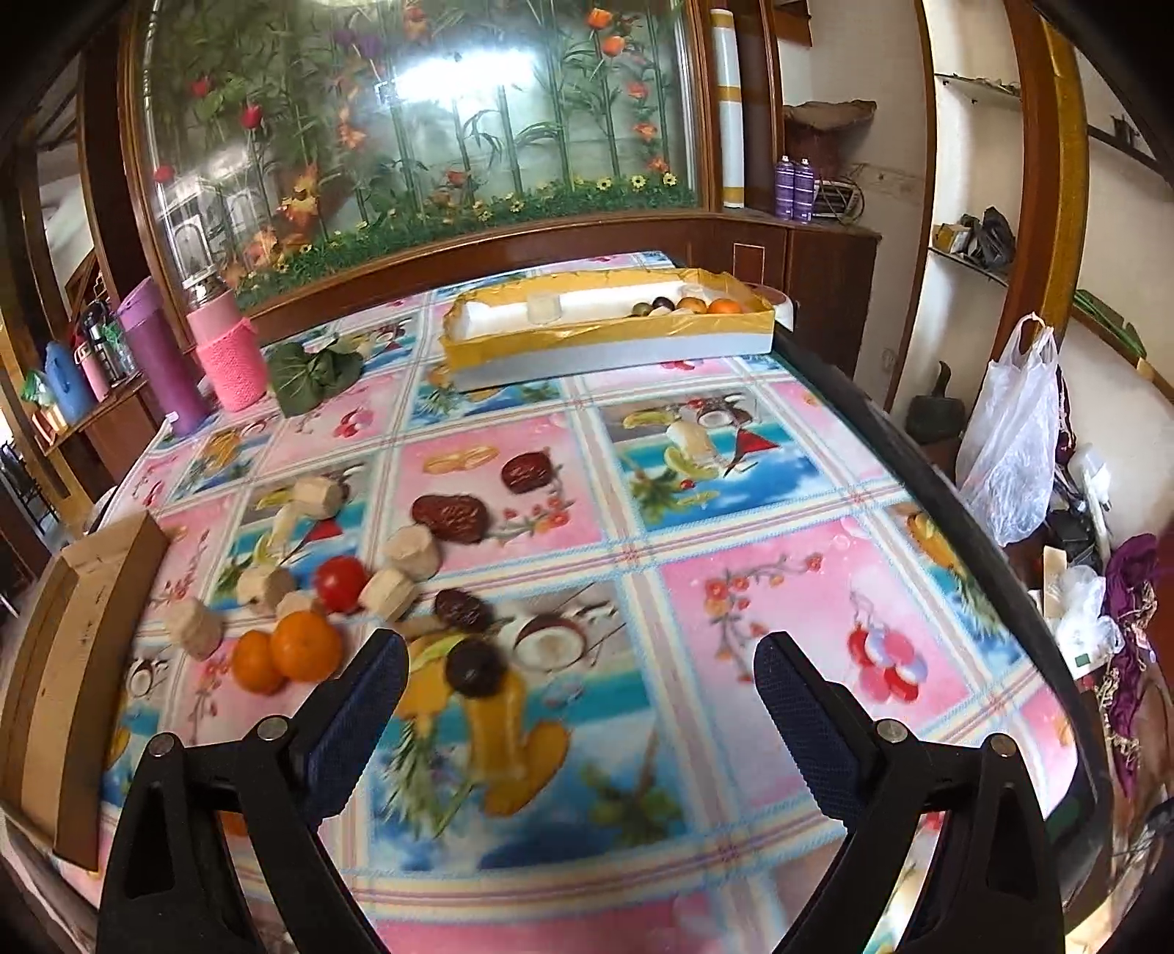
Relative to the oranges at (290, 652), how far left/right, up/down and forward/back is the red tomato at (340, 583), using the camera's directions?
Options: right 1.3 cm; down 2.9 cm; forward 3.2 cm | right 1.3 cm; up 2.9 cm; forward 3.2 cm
right 1.3 cm; up 2.9 cm; forward 3.2 cm

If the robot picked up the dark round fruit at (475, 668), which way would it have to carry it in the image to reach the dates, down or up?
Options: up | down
up

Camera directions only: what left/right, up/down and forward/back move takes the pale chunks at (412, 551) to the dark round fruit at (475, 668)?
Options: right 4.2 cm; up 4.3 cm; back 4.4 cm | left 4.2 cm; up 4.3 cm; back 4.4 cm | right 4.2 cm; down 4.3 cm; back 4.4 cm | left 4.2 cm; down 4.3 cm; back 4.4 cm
right 4.2 cm; down 4.3 cm; back 4.4 cm

